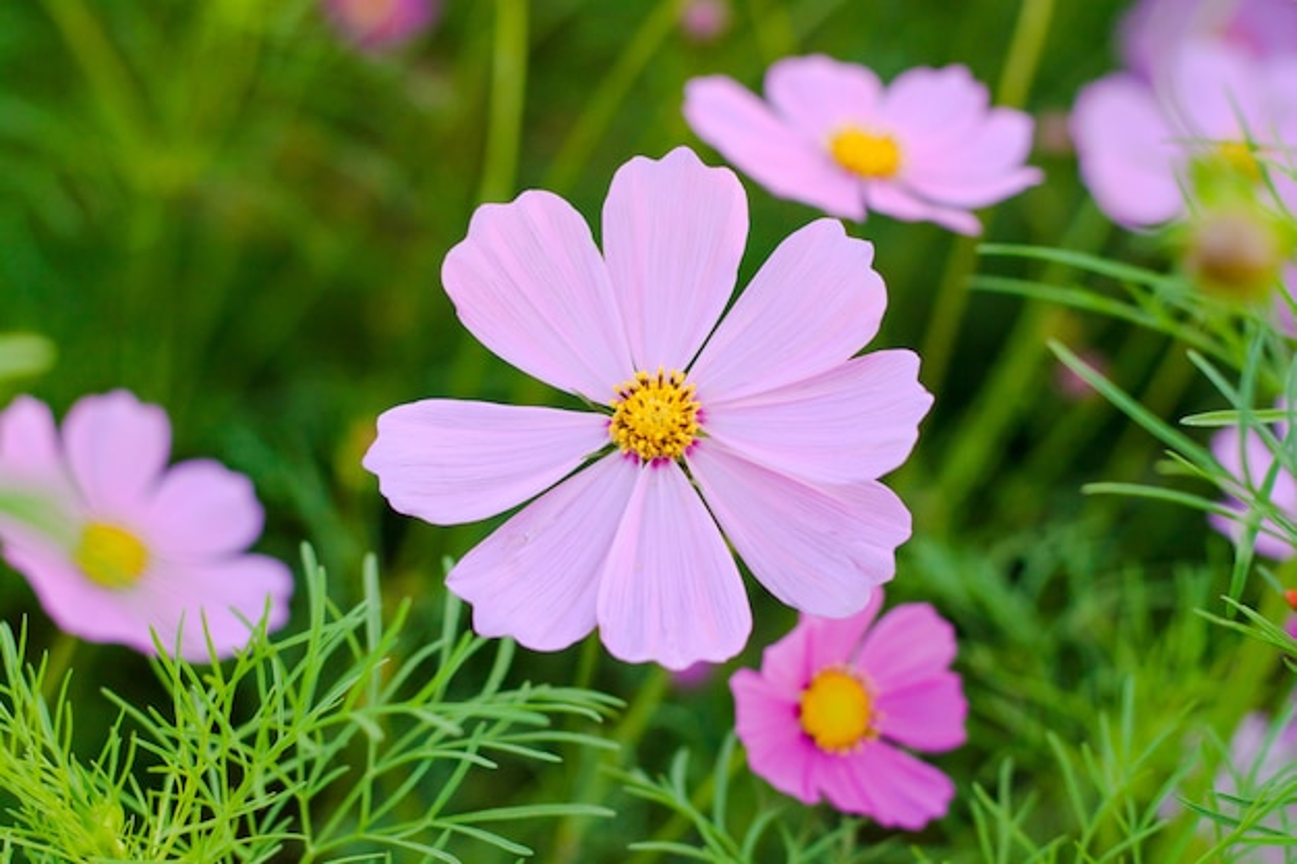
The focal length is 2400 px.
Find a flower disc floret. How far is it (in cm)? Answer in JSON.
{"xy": [655, 415], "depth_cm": 32.1}
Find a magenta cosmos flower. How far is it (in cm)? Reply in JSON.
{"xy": [664, 421], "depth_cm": 32.1}
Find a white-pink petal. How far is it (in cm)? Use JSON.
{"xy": [477, 456], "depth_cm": 31.6}
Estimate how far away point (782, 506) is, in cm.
31.5
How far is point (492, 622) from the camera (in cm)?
30.2
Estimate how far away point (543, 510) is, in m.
0.316
